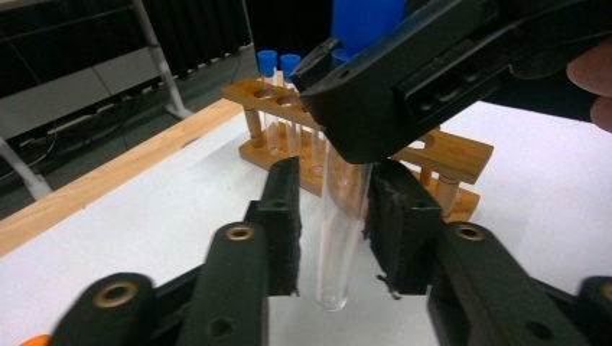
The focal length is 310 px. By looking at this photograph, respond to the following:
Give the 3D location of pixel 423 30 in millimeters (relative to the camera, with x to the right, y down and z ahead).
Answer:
(24, -29, 62)

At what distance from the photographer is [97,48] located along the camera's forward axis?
5.371 feet

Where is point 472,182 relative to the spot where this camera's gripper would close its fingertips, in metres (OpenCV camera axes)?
(0.092, -0.002, 0.077)

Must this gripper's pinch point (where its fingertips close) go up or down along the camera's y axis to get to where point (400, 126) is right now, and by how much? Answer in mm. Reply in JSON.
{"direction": "up", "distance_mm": 18}

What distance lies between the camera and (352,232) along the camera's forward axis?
0.105m

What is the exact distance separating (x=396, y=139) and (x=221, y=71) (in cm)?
237.3

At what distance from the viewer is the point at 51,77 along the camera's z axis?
1.507m

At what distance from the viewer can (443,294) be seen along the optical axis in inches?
2.73

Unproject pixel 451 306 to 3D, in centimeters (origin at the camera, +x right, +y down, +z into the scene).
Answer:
(3.2, 2.9, 6.8)

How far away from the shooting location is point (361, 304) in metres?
0.219

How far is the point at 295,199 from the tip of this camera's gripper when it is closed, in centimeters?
3.2

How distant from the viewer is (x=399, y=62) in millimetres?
66

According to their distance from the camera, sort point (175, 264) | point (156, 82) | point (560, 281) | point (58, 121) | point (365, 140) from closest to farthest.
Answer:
point (365, 140) → point (560, 281) → point (175, 264) → point (58, 121) → point (156, 82)

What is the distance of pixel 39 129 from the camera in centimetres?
168.1

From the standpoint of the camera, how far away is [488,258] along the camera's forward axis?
6.1 centimetres

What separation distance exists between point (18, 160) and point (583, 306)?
1.759m

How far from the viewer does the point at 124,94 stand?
195.5 centimetres

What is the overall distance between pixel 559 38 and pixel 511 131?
348 mm

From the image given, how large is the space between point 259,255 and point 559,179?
33.5cm

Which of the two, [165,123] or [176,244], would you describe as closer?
[176,244]

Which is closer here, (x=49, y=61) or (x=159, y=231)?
(x=159, y=231)

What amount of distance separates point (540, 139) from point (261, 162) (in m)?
0.304

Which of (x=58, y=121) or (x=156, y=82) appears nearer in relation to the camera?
(x=58, y=121)

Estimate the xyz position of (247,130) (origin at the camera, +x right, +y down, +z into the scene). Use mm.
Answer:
(-77, -57, 412)

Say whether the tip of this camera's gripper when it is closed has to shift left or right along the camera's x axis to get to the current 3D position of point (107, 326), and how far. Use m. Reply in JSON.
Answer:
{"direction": "left", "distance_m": 0.042}

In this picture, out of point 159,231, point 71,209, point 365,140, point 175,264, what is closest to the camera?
point 365,140

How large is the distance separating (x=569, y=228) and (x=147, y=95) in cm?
225.5
